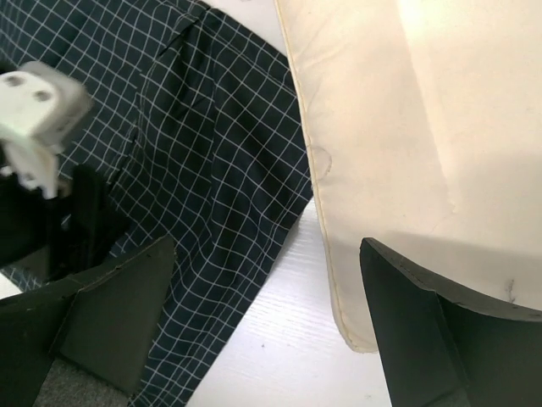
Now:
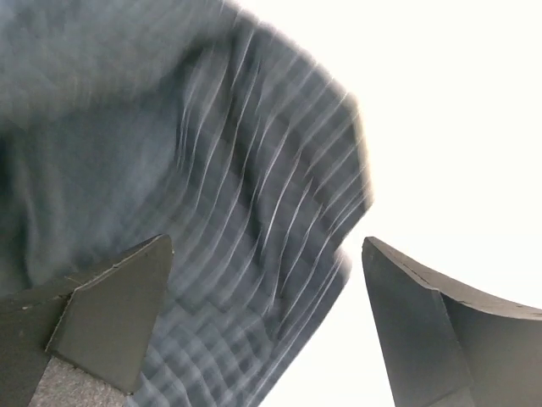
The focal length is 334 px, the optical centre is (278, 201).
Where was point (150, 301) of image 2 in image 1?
on the gripper
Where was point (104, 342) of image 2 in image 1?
on the gripper
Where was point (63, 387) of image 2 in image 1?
on the gripper
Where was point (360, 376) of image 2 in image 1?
[335, 330]
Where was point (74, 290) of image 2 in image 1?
on the gripper
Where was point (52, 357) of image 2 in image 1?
on the gripper
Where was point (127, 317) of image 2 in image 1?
on the gripper
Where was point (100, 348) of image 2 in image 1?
on the gripper
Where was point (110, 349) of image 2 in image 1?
on the gripper
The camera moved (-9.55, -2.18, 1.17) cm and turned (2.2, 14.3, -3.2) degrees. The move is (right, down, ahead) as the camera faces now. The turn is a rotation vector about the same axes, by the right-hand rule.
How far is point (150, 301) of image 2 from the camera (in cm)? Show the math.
Same point in image 1: it moves with the camera, so can't triangulate
Depth by eye ≈ 12.7 cm
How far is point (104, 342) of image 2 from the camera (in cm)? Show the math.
Same point in image 1: it moves with the camera, so can't triangulate
Depth by eye ≈ 9.4 cm
